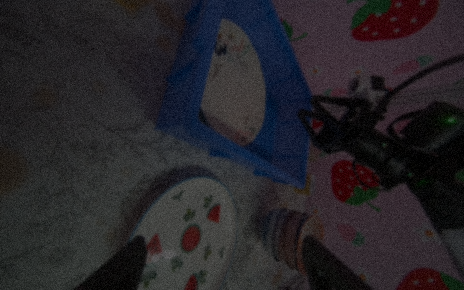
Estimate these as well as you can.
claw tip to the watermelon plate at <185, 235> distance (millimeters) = 182
